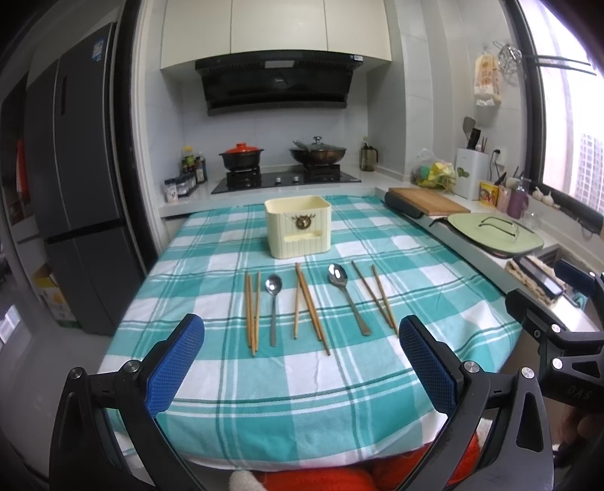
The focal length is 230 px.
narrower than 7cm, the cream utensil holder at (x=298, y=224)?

No.

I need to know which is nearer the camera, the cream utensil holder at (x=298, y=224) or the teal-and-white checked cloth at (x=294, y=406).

Pretty sure it's the teal-and-white checked cloth.

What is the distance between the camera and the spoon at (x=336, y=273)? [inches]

Roughly 20in.

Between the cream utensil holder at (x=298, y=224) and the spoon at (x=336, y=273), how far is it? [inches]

6in

